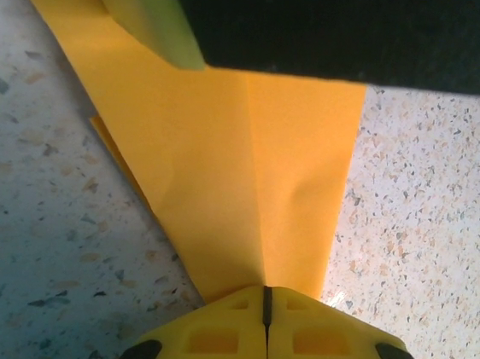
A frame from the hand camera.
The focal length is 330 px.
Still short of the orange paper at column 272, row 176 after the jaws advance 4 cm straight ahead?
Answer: Nope
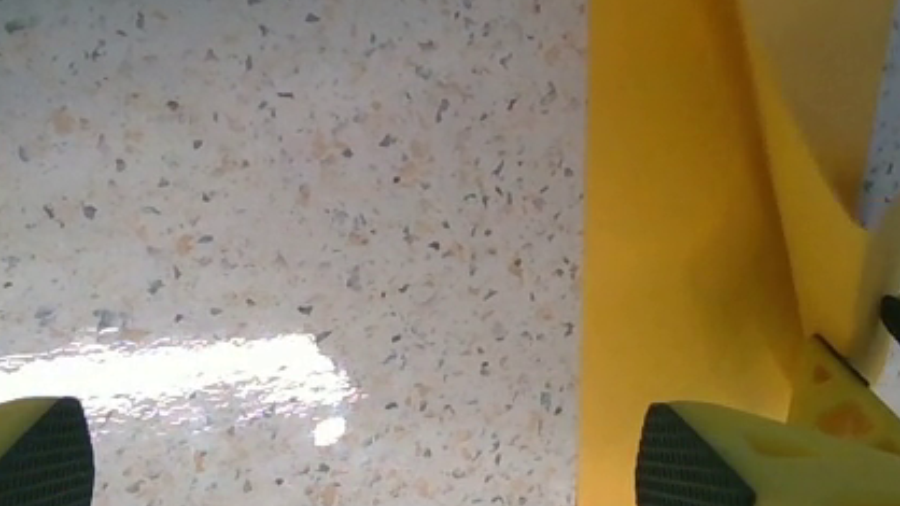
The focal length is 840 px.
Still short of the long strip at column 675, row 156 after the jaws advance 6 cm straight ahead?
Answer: Yep
